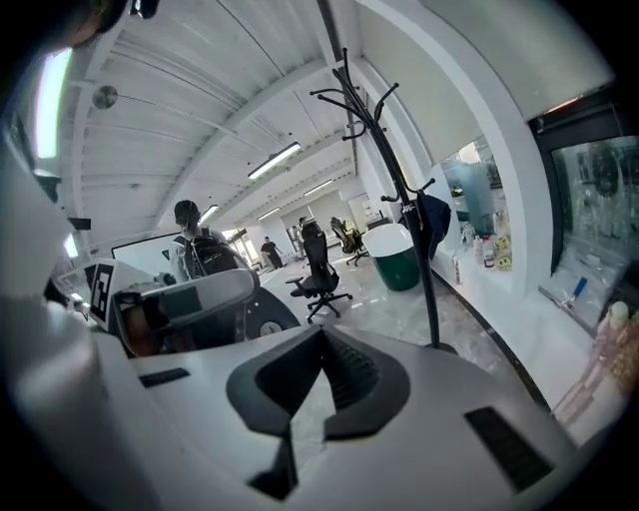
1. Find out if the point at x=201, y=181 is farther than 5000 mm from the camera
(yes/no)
no
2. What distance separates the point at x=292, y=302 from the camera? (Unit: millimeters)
Close to 2717 mm.
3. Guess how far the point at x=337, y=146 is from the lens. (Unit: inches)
It's 133.1 in away.
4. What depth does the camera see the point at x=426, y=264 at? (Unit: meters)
Looks like 0.599 m.
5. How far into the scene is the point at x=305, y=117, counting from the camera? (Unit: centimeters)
About 207.5 cm.
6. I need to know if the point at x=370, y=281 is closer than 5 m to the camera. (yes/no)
yes
